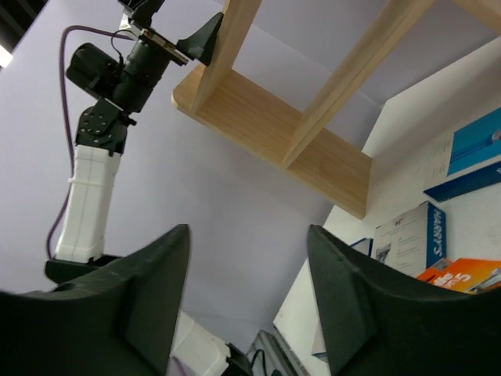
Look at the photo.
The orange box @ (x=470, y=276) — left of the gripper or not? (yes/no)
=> No
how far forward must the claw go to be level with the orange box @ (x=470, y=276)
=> 52 mm.
